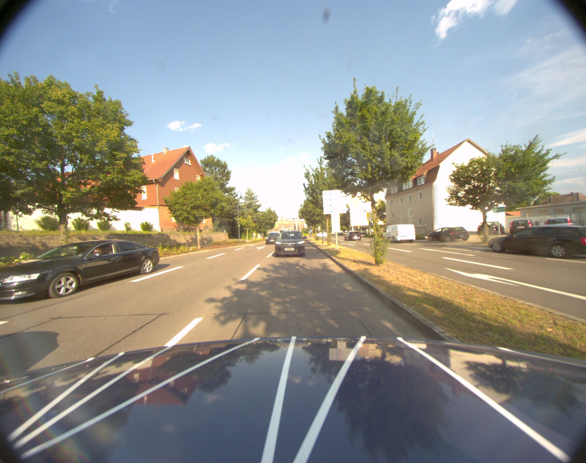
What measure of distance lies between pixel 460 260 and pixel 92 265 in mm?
14434

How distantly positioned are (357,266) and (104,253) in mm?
9329

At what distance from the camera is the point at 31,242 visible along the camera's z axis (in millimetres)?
13644

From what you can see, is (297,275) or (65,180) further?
(65,180)

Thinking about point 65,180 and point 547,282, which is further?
point 65,180

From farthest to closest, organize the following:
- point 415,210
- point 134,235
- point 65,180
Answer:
1. point 415,210
2. point 134,235
3. point 65,180

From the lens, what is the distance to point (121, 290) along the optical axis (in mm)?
6399

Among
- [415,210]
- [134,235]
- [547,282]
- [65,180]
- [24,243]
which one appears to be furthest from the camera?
[415,210]

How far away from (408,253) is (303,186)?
33.1 ft

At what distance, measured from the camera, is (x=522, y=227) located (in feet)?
68.6

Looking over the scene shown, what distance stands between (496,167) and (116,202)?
1045 inches

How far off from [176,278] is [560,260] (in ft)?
53.7

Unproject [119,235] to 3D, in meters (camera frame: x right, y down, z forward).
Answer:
(-15.98, 0.13, 18.79)

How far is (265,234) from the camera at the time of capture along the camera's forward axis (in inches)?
2121

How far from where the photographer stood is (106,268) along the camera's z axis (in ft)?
21.8

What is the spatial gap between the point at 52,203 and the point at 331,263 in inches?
519

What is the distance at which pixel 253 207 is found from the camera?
146 ft

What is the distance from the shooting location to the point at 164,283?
720 cm

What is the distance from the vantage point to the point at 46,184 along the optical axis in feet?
27.9

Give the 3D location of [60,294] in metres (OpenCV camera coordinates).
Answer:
(-6.16, 1.60, 5.42)

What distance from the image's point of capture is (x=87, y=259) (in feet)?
20.2

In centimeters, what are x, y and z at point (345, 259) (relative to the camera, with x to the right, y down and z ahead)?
(260, 131, 1043)

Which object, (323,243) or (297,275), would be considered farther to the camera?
(323,243)
